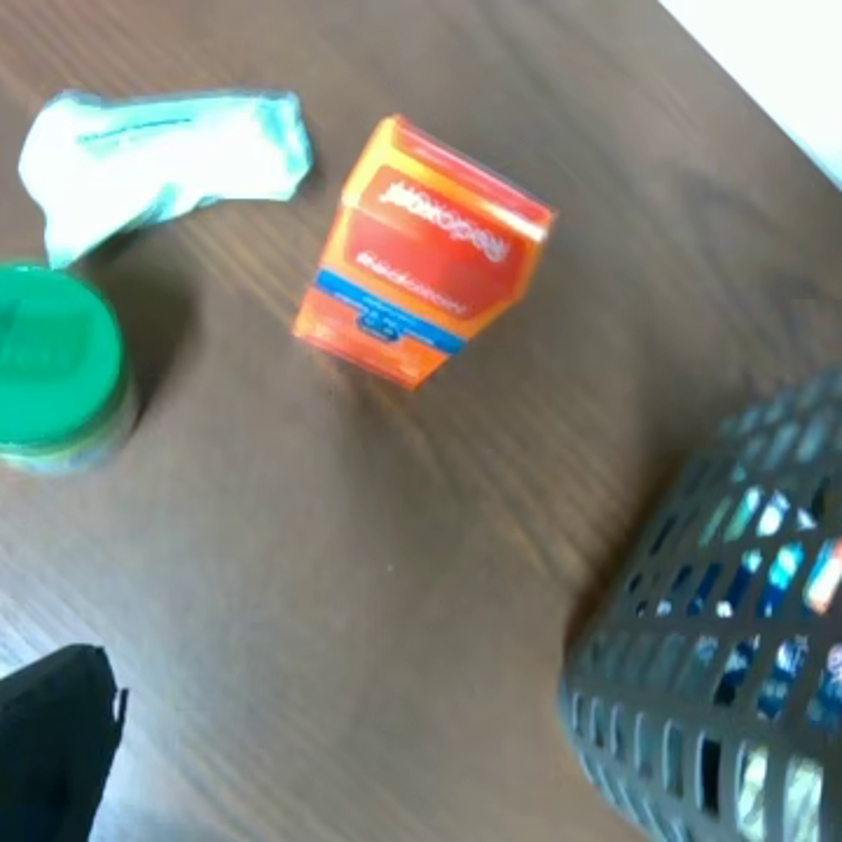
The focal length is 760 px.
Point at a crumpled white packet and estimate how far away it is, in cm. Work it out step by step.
Location: (160, 153)
Endpoints: (27, 189), (301, 109)
Apparent size = √((301 - 27)² + (189 - 109)²) = 285 px
Physical size ≈ 13.2 cm
Distance from the camera = focal length · physical size / apparent size = 760 · 13.2 / 285 = 35.2 cm
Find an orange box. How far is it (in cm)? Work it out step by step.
Location: (424, 249)
Endpoints: (334, 219), (508, 306)
Apparent size = √((508 - 334)² + (306 - 219)²) = 195 px
Physical size ≈ 7.1 cm
Distance from the camera = focal length · physical size / apparent size = 760 · 7.1 / 195 = 27.7 cm
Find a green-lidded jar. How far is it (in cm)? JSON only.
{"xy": [17, 359], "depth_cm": 26.2}
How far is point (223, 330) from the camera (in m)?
0.366
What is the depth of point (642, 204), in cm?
46.6
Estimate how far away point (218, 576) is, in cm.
34.7
